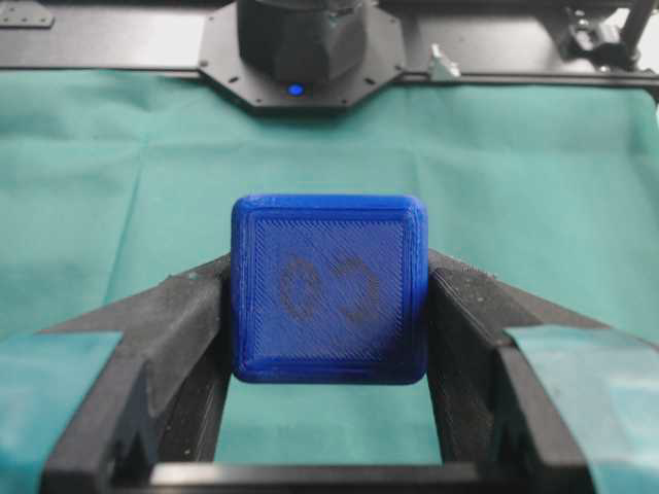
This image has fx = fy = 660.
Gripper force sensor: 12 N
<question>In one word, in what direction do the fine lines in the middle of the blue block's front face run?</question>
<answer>Diagonal</answer>
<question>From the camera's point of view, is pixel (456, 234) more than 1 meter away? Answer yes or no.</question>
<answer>No</answer>
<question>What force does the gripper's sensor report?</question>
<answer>The gripper's force sensor reports 12 N.</answer>
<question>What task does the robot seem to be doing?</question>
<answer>It seems to be picking up or moving a blue block with its gripper.</answer>
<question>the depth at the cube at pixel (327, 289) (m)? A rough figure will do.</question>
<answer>~0.14 meters</answer>
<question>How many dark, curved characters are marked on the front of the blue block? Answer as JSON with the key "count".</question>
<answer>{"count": 2}</answer>
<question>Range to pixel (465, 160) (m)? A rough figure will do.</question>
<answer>~0.56 meters</answer>
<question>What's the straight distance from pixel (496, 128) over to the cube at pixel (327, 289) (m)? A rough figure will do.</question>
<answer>~0.48 meters</answer>
